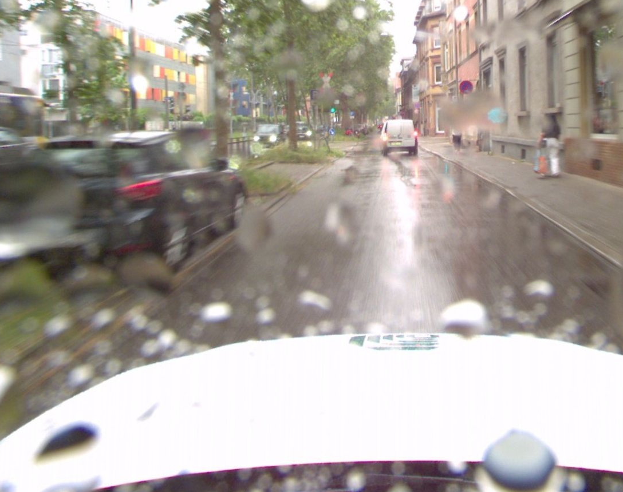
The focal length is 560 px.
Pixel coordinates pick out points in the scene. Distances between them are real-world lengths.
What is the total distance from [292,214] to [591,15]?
7.70 meters

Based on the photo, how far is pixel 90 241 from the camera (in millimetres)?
5551

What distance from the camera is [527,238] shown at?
7237mm

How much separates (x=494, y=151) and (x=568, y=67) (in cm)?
932

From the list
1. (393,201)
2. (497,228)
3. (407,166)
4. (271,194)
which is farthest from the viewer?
(407,166)

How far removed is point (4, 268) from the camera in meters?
5.74

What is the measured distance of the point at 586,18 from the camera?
10930 mm

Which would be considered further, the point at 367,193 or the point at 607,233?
the point at 367,193

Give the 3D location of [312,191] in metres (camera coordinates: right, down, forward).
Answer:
(0.07, -1.23, 12.70)

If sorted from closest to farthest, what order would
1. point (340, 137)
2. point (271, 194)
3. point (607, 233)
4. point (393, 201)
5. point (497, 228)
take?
point (607, 233) < point (497, 228) < point (393, 201) < point (271, 194) < point (340, 137)

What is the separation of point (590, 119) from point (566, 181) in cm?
171

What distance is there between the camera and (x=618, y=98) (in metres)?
9.86

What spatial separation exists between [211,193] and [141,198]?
2.09 ft

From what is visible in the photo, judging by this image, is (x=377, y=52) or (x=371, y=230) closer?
(x=371, y=230)

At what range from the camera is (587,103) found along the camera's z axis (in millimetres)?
11757

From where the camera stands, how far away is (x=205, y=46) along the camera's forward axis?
1430 centimetres

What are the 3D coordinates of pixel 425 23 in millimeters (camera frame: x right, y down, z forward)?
(11000, -21189, 50264)

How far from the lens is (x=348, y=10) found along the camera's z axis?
23075 mm

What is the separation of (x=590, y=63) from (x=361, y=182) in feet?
20.5

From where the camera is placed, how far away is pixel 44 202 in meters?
5.47

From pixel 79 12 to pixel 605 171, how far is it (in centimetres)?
2117

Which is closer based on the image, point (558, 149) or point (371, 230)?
point (371, 230)

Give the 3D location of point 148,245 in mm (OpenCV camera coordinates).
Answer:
(-1533, -53, 5739)
